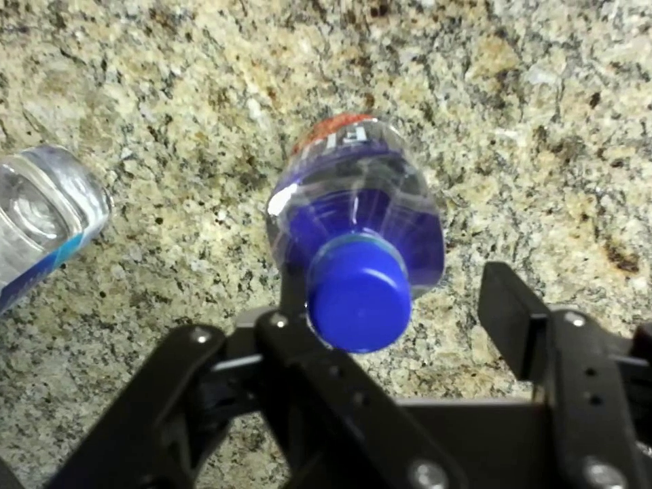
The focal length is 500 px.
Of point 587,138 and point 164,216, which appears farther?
point 164,216

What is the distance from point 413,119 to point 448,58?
0.124ft

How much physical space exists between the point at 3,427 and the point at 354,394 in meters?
0.43

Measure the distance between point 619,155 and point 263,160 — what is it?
0.692 ft

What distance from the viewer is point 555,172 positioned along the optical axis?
304 millimetres

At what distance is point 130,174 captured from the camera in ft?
1.04

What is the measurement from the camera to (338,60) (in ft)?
0.94

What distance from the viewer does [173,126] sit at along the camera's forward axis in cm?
30.3

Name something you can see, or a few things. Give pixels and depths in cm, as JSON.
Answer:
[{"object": "speckled granite counter", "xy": [195, 183], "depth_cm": 31.7}]

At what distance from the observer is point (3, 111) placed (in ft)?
1.00

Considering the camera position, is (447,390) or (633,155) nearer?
(633,155)

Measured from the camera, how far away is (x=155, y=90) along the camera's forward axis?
11.64 inches

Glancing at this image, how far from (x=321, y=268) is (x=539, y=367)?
0.06 metres

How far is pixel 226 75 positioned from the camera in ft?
0.95

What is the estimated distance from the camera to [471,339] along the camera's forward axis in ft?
1.15

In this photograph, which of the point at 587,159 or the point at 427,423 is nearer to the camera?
the point at 427,423

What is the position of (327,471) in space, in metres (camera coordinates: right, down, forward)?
(0.000, 0.037, 0.081)

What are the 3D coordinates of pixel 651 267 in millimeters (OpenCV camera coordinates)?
(206, 14, 324)
